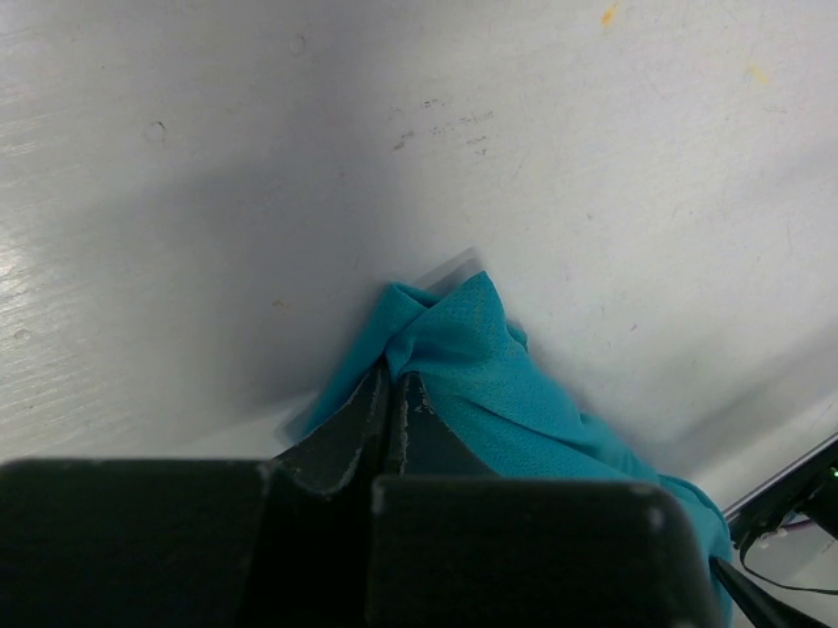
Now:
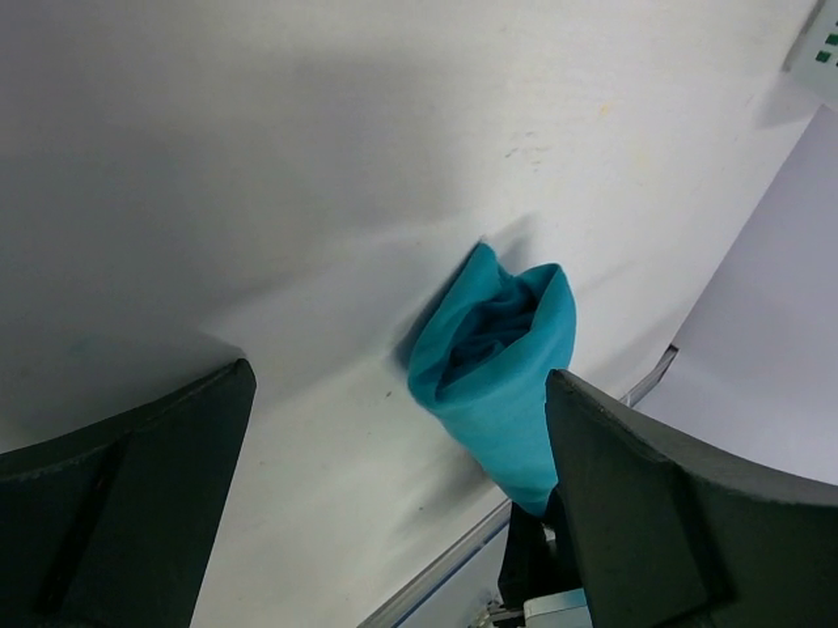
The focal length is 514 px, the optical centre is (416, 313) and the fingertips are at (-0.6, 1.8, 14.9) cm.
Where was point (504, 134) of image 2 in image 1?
[369, 114]
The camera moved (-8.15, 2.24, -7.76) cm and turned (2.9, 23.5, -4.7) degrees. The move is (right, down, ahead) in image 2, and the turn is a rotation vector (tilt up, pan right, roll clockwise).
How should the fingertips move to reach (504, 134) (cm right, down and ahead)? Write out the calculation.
Match in image 1: (369, 114)
Lens distortion: small
Without the rotation = (369, 114) rotated by (-2.9, -23.5, 4.7) degrees = (157, 108)
Shift in x = 157 - 504 = -347 px
Pixels from centre = 157 - 416 = -259 px
Depth = (focal length * move right - pixels from centre * move ahead) / shift = (514 * (-8.15) - (-259) * (-7.76)) / (-347) = (-4189.1 - 2009.84) / (-347) = -6198.94 / (-347) = 17.9 cm
Right of the camera = (x - centre x) * depth / focal length = (504 - 416) * 17.9 / 514 = 3.1 cm
Down from the camera = (y - centre y) * depth / focal length = (134 - 313) * 17.9 / 514 = -6.2 cm
Offset = (right, down, depth) - fingertips = (3.1, -6.2, 17.9) - (-0.6, 1.8, 14.9) = (3.7, -8.0, 3.0) cm
If I closed now, would that point be between the fingertips? no
